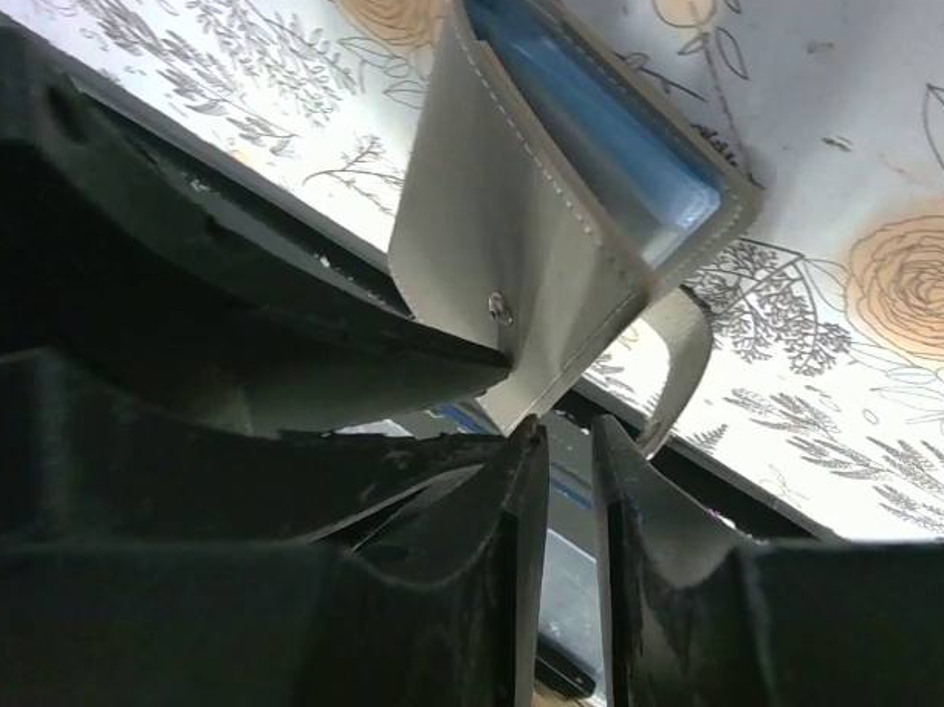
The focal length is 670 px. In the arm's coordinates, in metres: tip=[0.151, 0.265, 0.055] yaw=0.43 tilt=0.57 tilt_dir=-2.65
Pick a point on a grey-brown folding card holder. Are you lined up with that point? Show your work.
Grey-brown folding card holder: pixel (573, 200)
Going straight down, the gripper lands at: (673, 285)
Offset right in the picture ≈ -0.009 m
Offset up in the picture ≈ 0.047 m
Picture right, in the arm's axes = (cos(yaw), sin(yaw)) = (cos(0.43), sin(0.43)) = (0.909, 0.417)
Picture up, in the arm's axes = (-sin(yaw), cos(yaw)) = (-0.417, 0.909)
Move = offset right · picture right + offset up · picture up = -0.009 · (0.909, 0.417) + 0.047 · (-0.417, 0.909) = (-0.028, 0.039) m
New position = tip + move = (0.151, 0.265) + (-0.028, 0.039) = (0.123, 0.304) m
Distance to move = √((-0.028)² + 0.039²) = 0.048 m
Lined up (within 0.02 m)? 0.048 ≥ 0.02, so no
